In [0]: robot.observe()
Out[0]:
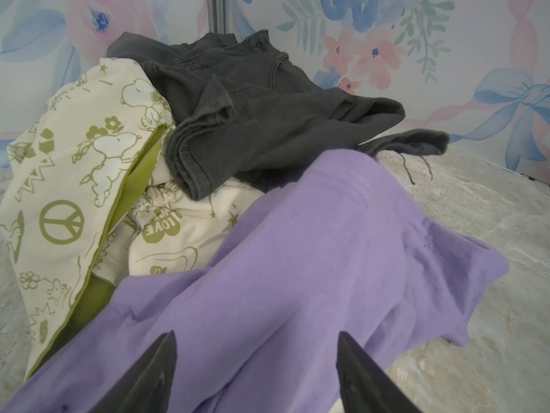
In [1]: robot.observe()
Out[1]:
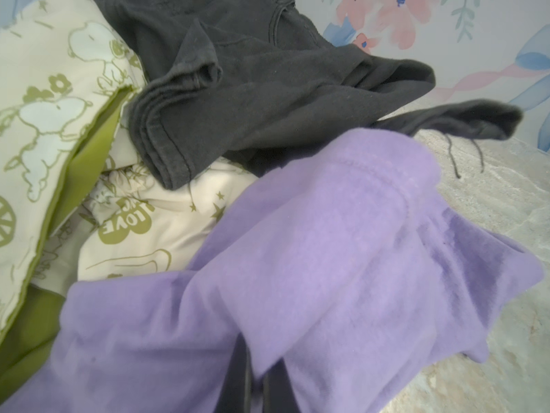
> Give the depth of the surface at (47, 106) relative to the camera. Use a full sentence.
The z-distance from the camera to the surface at (47, 106) is 12.0 cm.
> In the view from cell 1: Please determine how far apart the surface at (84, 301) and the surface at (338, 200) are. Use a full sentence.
The vector from the surface at (84, 301) to the surface at (338, 200) has a length of 13.2 cm.
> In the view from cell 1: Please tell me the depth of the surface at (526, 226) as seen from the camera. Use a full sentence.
The estimated depth of the surface at (526, 226) from the camera is 28.9 cm.
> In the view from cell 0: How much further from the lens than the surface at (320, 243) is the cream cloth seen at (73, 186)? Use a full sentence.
With the surface at (320, 243) set to zero depth, the cream cloth seen at (73, 186) sits at 2.6 cm.
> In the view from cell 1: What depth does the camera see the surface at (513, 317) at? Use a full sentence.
The range from the camera to the surface at (513, 317) is 23.7 cm.
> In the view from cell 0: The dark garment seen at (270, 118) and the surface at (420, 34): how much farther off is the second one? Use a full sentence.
Subtracting the depth of the dark garment seen at (270, 118) from that of the surface at (420, 34) gives 13.1 cm.
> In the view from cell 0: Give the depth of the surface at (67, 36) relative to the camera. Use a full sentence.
The range from the camera to the surface at (67, 36) is 29.5 cm.
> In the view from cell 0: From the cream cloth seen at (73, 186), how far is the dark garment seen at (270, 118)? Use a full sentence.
The direct distance between the cream cloth seen at (73, 186) and the dark garment seen at (270, 118) works out to 19.6 cm.
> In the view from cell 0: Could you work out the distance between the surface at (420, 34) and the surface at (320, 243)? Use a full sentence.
The distance separating the surface at (420, 34) and the surface at (320, 243) is roughly 43.6 cm.
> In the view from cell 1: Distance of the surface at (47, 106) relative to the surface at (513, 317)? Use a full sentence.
A string stretched from the surface at (513, 317) to the surface at (47, 106) would measure 39.8 cm.
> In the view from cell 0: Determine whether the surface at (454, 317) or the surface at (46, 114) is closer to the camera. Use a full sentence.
In the comparison between the surface at (454, 317) and the surface at (46, 114), the closer to the camera is the surface at (46, 114).
